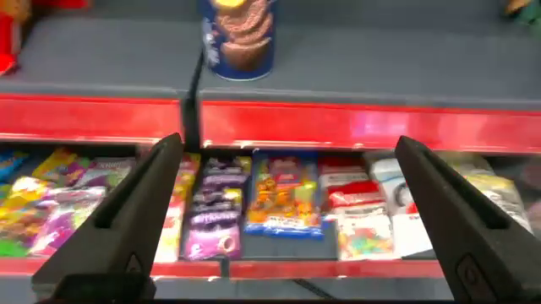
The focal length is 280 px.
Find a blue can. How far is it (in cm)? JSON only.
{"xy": [239, 20], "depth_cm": 21.1}
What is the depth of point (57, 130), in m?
0.248
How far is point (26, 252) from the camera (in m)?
0.570
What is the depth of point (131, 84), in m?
0.241
